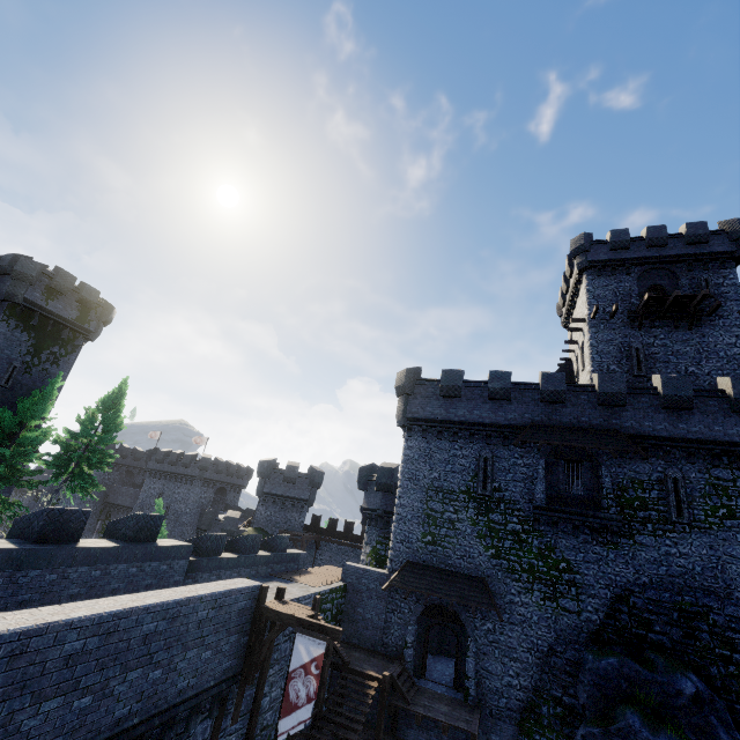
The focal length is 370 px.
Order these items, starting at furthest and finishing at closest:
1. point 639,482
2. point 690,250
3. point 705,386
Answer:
point 690,250 → point 705,386 → point 639,482

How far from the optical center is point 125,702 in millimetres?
8766

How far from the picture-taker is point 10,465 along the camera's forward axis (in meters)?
24.2

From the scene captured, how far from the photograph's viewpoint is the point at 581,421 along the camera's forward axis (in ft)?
69.6

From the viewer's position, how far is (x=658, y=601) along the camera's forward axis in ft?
56.7

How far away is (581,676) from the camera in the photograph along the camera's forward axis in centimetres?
1595

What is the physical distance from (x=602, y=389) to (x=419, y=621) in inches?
661

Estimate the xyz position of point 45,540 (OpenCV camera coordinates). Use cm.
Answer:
(-948, 499, 1082)

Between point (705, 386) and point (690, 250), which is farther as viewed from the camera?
point (690, 250)

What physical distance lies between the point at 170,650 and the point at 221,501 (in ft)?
167

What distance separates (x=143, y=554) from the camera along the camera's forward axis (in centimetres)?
1308

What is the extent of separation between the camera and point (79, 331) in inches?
1299

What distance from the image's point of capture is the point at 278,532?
37.8 metres

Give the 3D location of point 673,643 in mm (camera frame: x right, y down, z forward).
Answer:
(13458, 12125, 16406)

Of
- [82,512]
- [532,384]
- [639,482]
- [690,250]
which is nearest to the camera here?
[82,512]

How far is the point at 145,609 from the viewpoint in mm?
9172

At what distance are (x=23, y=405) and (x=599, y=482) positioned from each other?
36.1 meters

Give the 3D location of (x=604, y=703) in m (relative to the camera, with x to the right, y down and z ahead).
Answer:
(9.54, 13.59, 15.07)

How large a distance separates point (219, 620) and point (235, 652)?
69.3 inches

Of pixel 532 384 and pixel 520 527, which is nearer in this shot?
pixel 520 527

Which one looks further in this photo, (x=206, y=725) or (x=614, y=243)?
(x=614, y=243)

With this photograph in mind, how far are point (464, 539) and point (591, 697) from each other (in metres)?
7.95

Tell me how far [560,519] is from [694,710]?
313 inches
